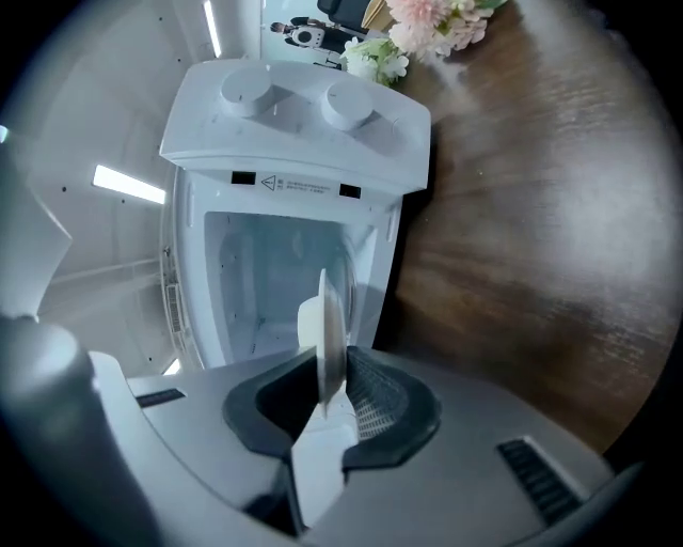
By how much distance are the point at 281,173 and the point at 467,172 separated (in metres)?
0.172

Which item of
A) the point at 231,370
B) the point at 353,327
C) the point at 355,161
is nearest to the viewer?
the point at 231,370

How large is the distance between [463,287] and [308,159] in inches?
6.74

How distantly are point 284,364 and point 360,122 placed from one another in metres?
0.173

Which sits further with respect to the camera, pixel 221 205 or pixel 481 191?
pixel 221 205

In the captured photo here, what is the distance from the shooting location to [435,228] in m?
0.153

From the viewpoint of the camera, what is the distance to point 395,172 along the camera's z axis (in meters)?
0.132

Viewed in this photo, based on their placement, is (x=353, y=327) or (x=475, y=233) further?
(x=353, y=327)

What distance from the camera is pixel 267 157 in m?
0.109

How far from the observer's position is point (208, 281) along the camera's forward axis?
0.142 metres

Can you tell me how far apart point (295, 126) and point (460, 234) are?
0.166 meters

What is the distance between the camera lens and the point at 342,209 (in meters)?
0.161

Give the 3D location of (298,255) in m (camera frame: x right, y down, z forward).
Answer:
(-0.114, -0.040, 0.417)

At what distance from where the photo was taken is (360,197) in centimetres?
16.1

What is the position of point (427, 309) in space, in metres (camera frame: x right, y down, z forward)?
(0.094, 0.042, 0.162)

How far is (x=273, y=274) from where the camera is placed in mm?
416

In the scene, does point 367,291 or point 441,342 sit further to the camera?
point 367,291

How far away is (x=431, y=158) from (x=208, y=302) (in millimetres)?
298

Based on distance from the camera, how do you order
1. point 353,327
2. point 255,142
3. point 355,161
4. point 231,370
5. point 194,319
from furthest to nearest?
point 353,327 > point 194,319 > point 355,161 > point 255,142 > point 231,370

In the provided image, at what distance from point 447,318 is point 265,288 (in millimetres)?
422

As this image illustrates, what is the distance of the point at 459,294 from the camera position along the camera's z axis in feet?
0.414

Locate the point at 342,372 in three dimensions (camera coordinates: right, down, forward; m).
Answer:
(0.001, 0.067, 0.097)

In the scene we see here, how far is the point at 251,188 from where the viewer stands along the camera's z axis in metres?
0.129
